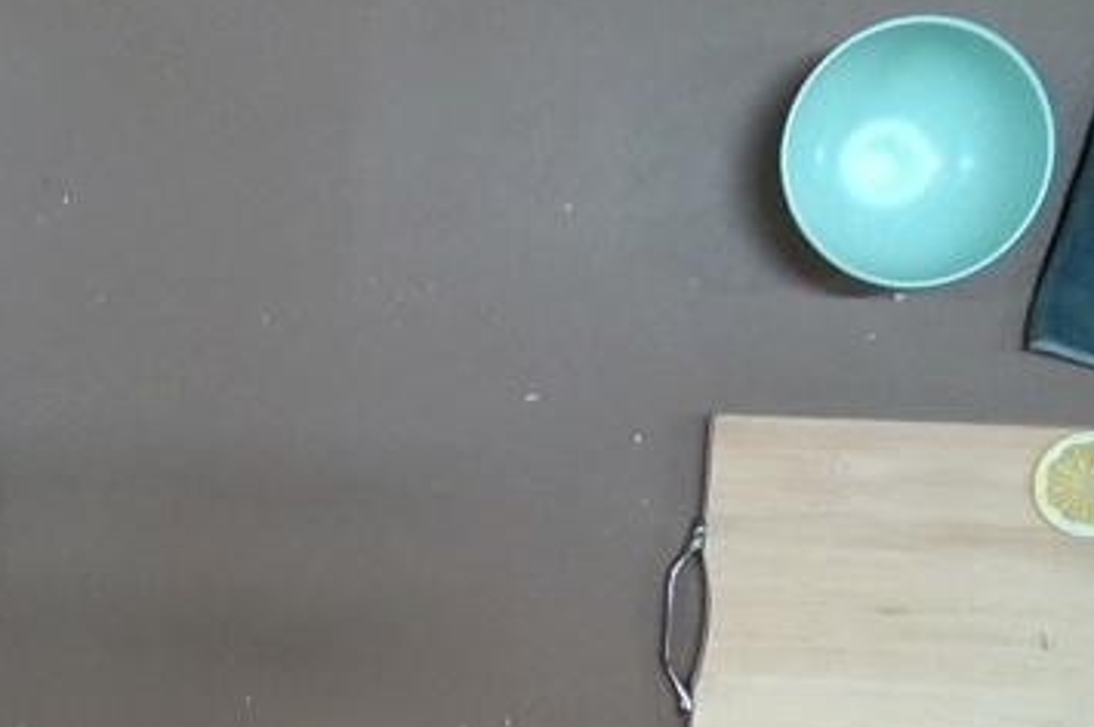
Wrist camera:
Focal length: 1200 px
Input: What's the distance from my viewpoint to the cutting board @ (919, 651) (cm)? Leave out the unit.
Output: 66.7
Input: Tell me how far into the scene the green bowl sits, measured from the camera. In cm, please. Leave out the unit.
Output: 62.9
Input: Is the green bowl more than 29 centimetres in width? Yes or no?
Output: No.
